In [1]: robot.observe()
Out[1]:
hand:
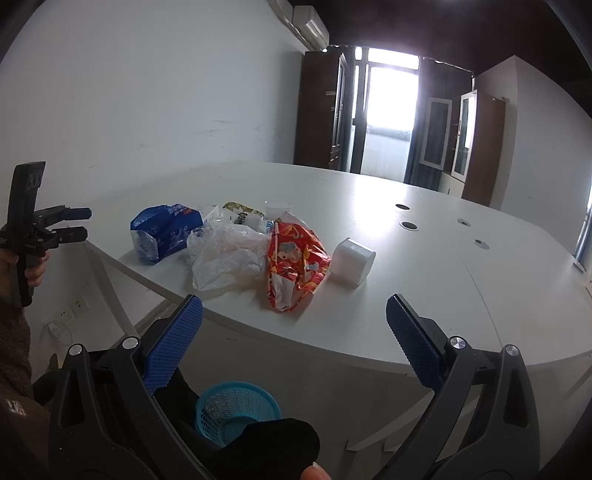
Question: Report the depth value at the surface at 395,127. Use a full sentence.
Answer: Measured from the camera, the surface at 395,127 is 2.91 m away.

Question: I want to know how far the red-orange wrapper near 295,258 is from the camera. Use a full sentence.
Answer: The red-orange wrapper near 295,258 has a depth from the camera of 0.37 m.

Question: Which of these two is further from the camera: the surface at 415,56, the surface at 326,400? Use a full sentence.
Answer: Of the pair the surface at 415,56 and the surface at 326,400, the one farther out is the surface at 415,56.

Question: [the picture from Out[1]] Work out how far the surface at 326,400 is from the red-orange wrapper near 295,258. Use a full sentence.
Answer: The actual distance between the surface at 326,400 and the red-orange wrapper near 295,258 is close to 0.72 m.

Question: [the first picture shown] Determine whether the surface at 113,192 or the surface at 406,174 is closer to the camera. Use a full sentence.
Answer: Of the surface at 113,192 and the surface at 406,174, the one in front from the camera's view is the surface at 113,192.

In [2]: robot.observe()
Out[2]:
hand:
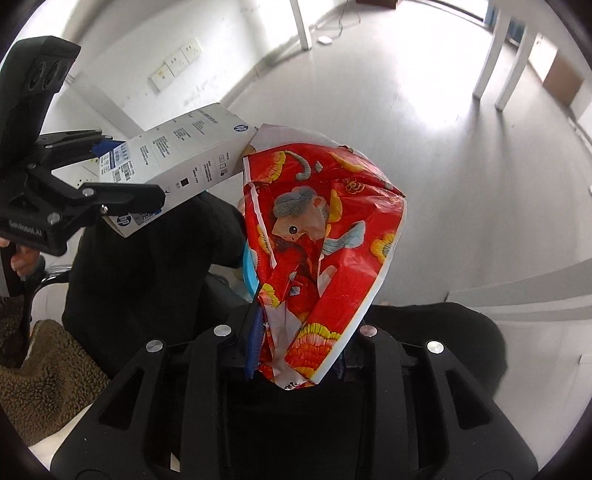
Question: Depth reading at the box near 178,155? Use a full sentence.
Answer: The box near 178,155 is at a depth of 0.12 m.

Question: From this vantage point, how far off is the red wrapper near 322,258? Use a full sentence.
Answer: From the look of it, the red wrapper near 322,258 is 0.10 m from the camera.

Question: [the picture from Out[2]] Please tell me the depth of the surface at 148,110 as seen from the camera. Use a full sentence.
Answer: The camera is separated from the surface at 148,110 by 0.59 m.

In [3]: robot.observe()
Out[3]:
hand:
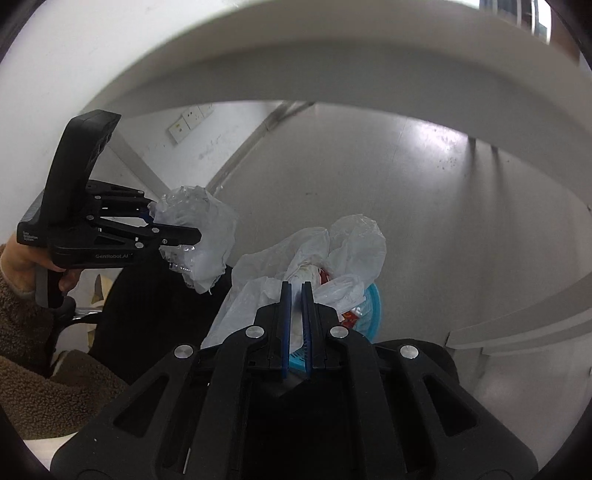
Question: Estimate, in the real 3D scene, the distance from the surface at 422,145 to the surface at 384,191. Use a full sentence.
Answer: The actual distance between the surface at 422,145 and the surface at 384,191 is close to 0.32 m.

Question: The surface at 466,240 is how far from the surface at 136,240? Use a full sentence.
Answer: distance from the surface at 136,240 to the surface at 466,240 is roughly 0.78 m

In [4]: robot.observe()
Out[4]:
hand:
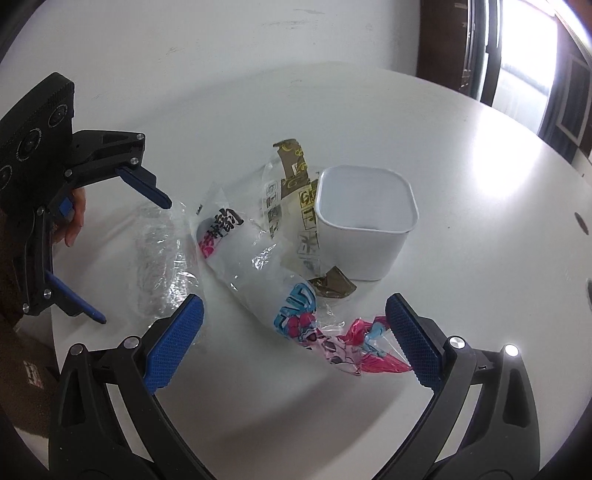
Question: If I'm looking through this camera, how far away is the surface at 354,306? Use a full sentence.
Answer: The scene depth at the surface at 354,306 is 0.14 m.

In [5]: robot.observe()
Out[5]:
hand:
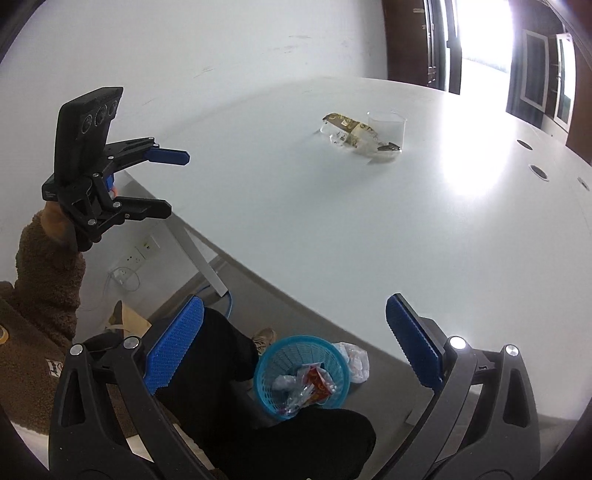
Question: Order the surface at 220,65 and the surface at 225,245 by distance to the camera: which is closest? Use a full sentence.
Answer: Between the surface at 220,65 and the surface at 225,245, the one more in the foreground is the surface at 225,245.

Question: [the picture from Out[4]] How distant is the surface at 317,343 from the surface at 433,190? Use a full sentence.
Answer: The straight-line distance between the surface at 433,190 and the surface at 317,343 is 0.18 m.

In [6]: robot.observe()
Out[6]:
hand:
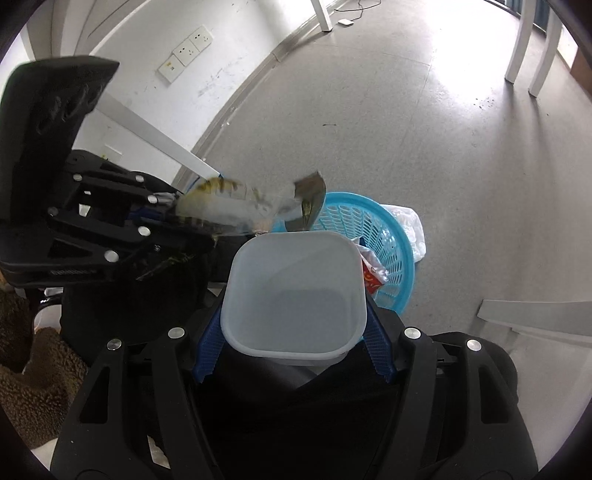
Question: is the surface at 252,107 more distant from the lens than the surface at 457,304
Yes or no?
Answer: Yes

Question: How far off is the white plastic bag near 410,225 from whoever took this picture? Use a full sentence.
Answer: Along the camera's viewing axis, the white plastic bag near 410,225 is 0.47 m out.

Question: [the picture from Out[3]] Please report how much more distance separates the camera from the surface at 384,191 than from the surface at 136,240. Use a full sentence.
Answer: Along the optical axis, the surface at 384,191 is offset behind the surface at 136,240 by 0.56 m.

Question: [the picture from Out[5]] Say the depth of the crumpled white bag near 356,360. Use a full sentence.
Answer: The image puts the crumpled white bag near 356,360 at a depth of 0.68 m.

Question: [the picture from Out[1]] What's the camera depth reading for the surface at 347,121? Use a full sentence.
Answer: The distance from the camera to the surface at 347,121 comes out to 2.91 m.

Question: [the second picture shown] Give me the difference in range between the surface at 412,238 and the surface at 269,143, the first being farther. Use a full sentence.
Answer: The surface at 412,238 is more remote from the camera than the surface at 269,143 by 0.41 m.

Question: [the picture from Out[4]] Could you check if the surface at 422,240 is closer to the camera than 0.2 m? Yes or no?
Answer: Yes

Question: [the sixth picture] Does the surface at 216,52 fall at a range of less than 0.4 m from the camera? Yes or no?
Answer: No

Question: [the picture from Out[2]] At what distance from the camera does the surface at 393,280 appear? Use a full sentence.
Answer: The image puts the surface at 393,280 at a depth of 0.53 m.

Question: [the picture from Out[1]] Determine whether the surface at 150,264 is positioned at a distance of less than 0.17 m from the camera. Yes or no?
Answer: No

